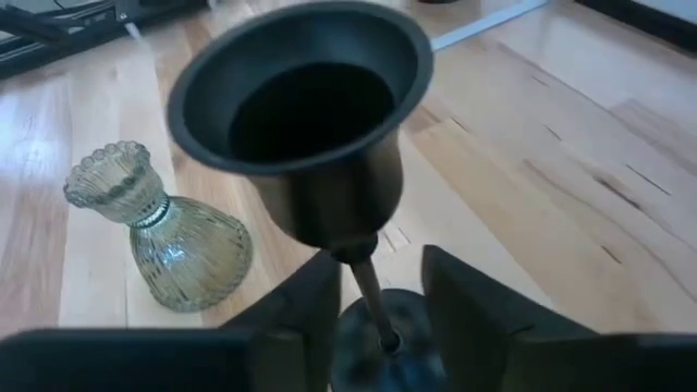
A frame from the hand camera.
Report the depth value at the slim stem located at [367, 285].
3.8 inches
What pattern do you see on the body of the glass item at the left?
Vertical ribs
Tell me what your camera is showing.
A dark cup-topped holder with a thin stem stands between gripper fingers on a wooden surface, with a ribbed glass vase to its left.
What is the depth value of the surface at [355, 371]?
6.3 inches
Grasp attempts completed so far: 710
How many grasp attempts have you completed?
710 grasp attempts
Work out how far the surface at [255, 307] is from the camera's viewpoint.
2.6 inches
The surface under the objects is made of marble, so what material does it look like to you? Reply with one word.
Wood
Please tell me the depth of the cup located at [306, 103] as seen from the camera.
2.9 inches
